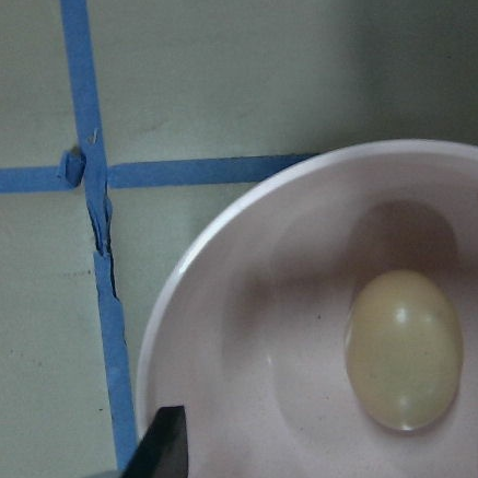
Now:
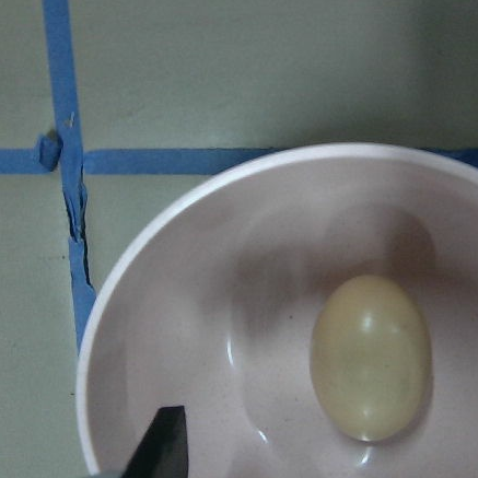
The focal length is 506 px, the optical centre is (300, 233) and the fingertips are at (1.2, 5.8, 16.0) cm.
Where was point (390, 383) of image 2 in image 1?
[425, 372]
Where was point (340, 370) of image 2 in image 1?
[375, 363]
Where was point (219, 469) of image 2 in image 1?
[258, 469]
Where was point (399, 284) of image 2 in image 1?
[428, 277]
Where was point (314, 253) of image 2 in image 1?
[341, 252]
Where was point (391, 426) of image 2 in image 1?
[427, 413]
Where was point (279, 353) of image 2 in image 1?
[309, 353]
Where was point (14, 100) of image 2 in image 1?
[36, 118]
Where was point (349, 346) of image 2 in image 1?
[383, 339]
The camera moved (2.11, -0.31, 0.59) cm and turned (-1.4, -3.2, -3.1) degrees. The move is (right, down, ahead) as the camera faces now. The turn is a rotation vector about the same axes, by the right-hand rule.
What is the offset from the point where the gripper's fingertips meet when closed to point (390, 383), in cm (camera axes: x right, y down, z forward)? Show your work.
In image 1: (425, 372)
Lens distortion: small
Without the rotation = (425, 372) rotated by (1.4, 3.2, 3.1) degrees = (447, 368)
Parallax in x = 447 - 390 = 57 px
Pixels from centre = 447 - 300 = 147 px
Depth = (focal length * move right - pixels from centre * move ahead) / parallax = (506 * 2.11 - 147 * 0.59) / 57 = (1067.66 - 86.73) / 57 = 980.93 / 57 = 17.2 cm
Right of the camera = (x - centre x) * depth / focal length = (390 - 300) * 17.2 / 506 = 3.1 cm
Down from the camera = (y - centre y) * depth / focal length = (383 - 233) * 17.2 / 506 = 5.1 cm
Offset = (right, down, depth) - fingertips = (3.1, 5.1, 17.2) - (1.2, 5.8, 16.0) = (1.9, -0.7, 1.2) cm
Would the fingertips close on that exact spot? maybe
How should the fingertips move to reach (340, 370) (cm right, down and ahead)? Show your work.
In image 1: (375, 363)
Lens distortion: small
Without the rotation = (375, 363) rotated by (1.4, 3.2, 3.1) degrees = (397, 356)
Parallax in x = 397 - 340 = 57 px
Pixels from centre = 397 - 300 = 97 px
Depth = (focal length * move right - pixels from centre * move ahead) / parallax = (506 * 2.11 - 97 * 0.59) / 57 = (1067.66 - 57.23) / 57 = 1010.43 / 57 = 17.7 cm
Right of the camera = (x - centre x) * depth / focal length = (340 - 300) * 17.7 / 506 = 1.4 cm
Down from the camera = (y - centre y) * depth / focal length = (370 - 233) * 17.7 / 506 = 4.8 cm
Offset = (right, down, depth) - fingertips = (1.4, 4.8, 17.7) - (1.2, 5.8, 16.0) = (0.2, -1.0, 1.7) cm
Would the fingertips close on that exact spot? no
